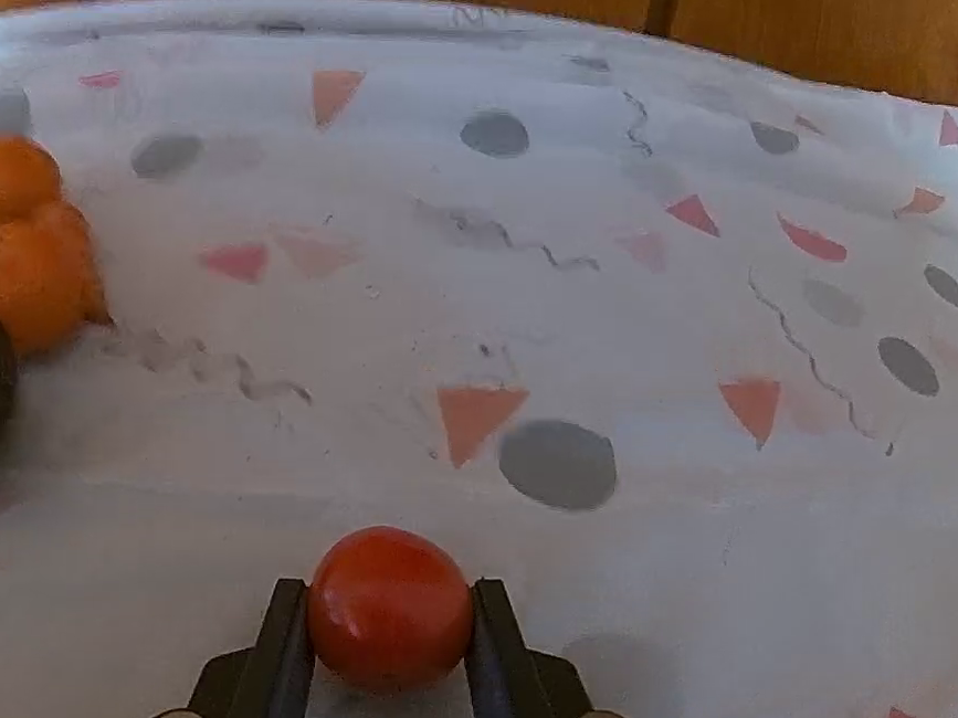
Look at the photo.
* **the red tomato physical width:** 2.7 cm
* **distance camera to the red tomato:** 10.4 cm
